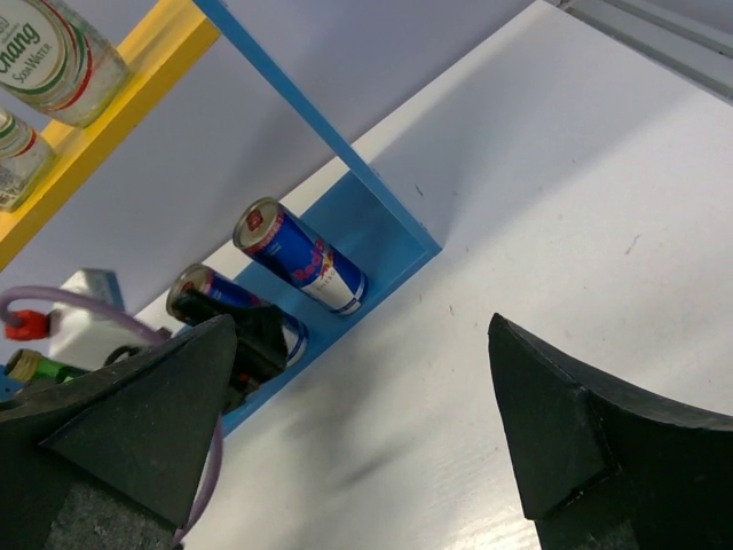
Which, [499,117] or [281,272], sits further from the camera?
[499,117]

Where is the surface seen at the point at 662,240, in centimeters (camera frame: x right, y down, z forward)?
(20.9, -2.4, 32.6)

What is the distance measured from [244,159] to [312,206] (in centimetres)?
11.9

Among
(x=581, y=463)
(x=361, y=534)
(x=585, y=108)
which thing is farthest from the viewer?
(x=585, y=108)

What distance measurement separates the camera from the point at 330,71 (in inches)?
22.01

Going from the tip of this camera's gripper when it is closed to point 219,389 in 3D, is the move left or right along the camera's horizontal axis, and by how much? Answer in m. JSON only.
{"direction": "left", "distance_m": 0.042}

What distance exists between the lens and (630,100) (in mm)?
402

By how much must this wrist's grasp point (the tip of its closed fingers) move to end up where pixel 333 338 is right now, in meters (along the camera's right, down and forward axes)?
(-0.037, 0.048, 0.307)

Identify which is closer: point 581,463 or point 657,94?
point 581,463

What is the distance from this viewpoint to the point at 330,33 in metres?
0.530

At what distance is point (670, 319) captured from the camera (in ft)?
0.977

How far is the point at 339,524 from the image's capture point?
35.9 centimetres

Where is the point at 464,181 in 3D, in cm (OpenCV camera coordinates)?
(9.2, -9.4, 46.8)

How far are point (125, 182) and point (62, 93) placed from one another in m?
0.352

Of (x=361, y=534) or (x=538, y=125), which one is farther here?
(x=538, y=125)

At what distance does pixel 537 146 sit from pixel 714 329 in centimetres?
22.9

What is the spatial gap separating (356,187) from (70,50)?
0.328 metres

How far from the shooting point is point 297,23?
1.689 feet

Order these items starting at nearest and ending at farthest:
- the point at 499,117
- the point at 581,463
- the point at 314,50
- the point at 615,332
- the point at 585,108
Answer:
the point at 581,463 → the point at 615,332 → the point at 585,108 → the point at 499,117 → the point at 314,50

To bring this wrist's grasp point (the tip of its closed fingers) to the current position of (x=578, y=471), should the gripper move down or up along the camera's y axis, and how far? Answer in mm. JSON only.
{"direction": "down", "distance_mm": 17}

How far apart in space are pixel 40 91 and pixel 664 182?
1.424ft

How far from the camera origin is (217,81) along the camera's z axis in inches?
21.08

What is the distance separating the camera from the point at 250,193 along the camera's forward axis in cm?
64.3

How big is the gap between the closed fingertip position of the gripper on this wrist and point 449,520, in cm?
23.4

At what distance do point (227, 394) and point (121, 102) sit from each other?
21.9 centimetres

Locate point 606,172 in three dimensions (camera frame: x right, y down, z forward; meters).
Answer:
(0.195, -0.085, 0.379)

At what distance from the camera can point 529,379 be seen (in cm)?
10.7
